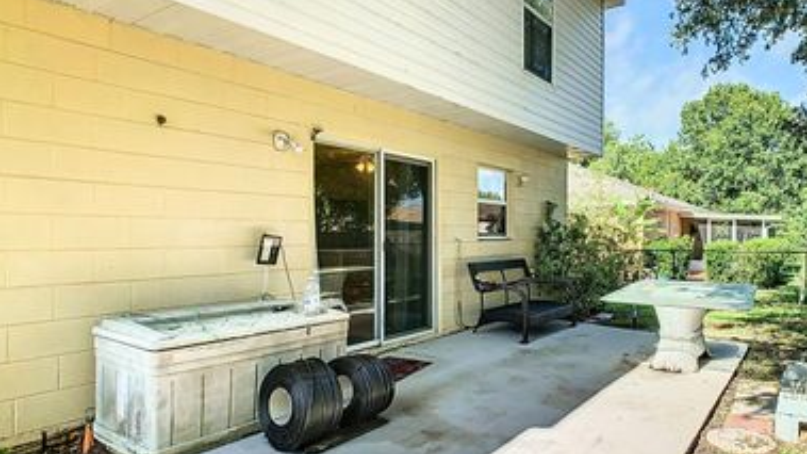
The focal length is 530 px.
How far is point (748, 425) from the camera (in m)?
3.953
